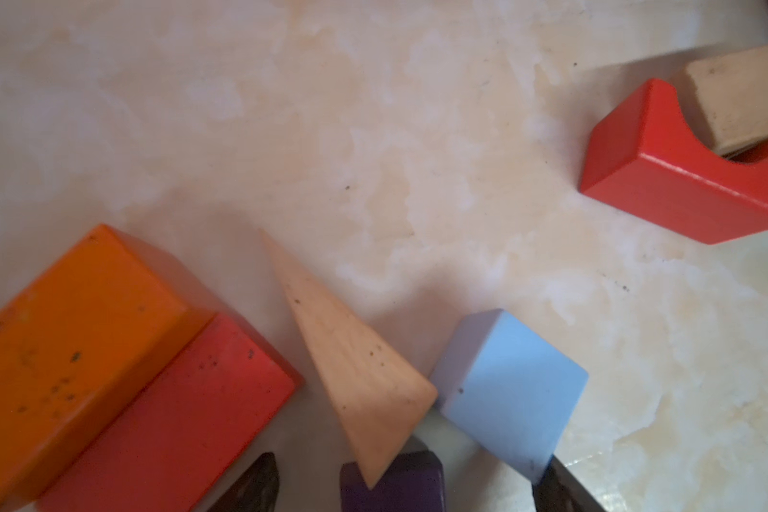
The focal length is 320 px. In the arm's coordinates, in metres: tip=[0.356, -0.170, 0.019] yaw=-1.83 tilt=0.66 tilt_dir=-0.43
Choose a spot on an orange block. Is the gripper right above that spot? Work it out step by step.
Orange block: at (59, 340)
Going straight down, the gripper lands at: (401, 465)
Gap right in the picture ≈ -0.078 m
Gap up in the picture ≈ 0.034 m
Picture right, in the arm's axes = (cos(yaw), sin(yaw)) = (cos(-1.83), sin(-1.83)) = (-0.256, -0.967)
Picture up, in the arm's axes = (-sin(yaw), cos(yaw)) = (0.967, -0.256)
Move = gap right × picture right + gap up × picture up = -0.078 × (-0.256, -0.967) + 0.034 × (0.967, -0.256) = (0.053, 0.067) m
Target = tip + move = (0.356, -0.170) + (0.053, 0.067) = (0.409, -0.103) m
Distance to move = √(0.053² + 0.067²) = 0.085 m
Lined up (within 0.02 m)? 0.085 ≥ 0.02, so no
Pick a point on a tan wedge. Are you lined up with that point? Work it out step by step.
Tan wedge: at (355, 370)
Going straight down, the gripper lands at: (401, 465)
Gap right in the picture ≈ -0.013 m
Gap up in the picture ≈ 0.026 m
Picture right, in the arm's axes = (cos(yaw), sin(yaw)) = (cos(-1.83), sin(-1.83)) = (-0.256, -0.967)
Picture up, in the arm's axes = (-sin(yaw), cos(yaw)) = (0.967, -0.256)
Move = gap right × picture right + gap up × picture up = -0.013 × (-0.256, -0.967) + 0.026 × (0.967, -0.256) = (0.028, 0.006) m
Target = tip + move = (0.356, -0.170) + (0.028, 0.006) = (0.384, -0.164) m
Distance to move = √(0.028² + 0.006²) = 0.029 m
Lined up (within 0.02 m)? 0.029 ≥ 0.02, so no
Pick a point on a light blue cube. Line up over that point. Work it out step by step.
Light blue cube: at (510, 386)
Going straight down, the gripper lands at: (401, 465)
Gap right in the picture ≈ 0.026 m
Gap up in the picture ≈ 0.022 m
Picture right, in the arm's axes = (cos(yaw), sin(yaw)) = (cos(-1.83), sin(-1.83)) = (-0.256, -0.967)
Picture up, in the arm's axes = (-sin(yaw), cos(yaw)) = (0.967, -0.256)
Move = gap right × picture right + gap up × picture up = 0.026 × (-0.256, -0.967) + 0.022 × (0.967, -0.256) = (0.015, -0.031) m
Target = tip + move = (0.356, -0.170) + (0.015, -0.031) = (0.371, -0.201) m
Distance to move = √(0.015² + (-0.031)²) = 0.034 m
Lined up before moving (within 0.02 m)? 0.034 ≥ 0.02, so no
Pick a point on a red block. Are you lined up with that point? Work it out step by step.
Red block: at (160, 436)
Going straight down, the gripper lands at: (401, 465)
Gap right in the picture ≈ -0.061 m
Gap up in the picture ≈ 0.012 m
Picture right, in the arm's axes = (cos(yaw), sin(yaw)) = (cos(-1.83), sin(-1.83)) = (-0.256, -0.967)
Picture up, in the arm's axes = (-sin(yaw), cos(yaw)) = (0.967, -0.256)
Move = gap right × picture right + gap up × picture up = -0.061 × (-0.256, -0.967) + 0.012 × (0.967, -0.256) = (0.027, 0.056) m
Target = tip + move = (0.356, -0.170) + (0.027, 0.056) = (0.383, -0.114) m
Distance to move = √(0.027² + 0.056²) = 0.062 m
Lined up (within 0.02 m)? 0.062 ≥ 0.02, so no
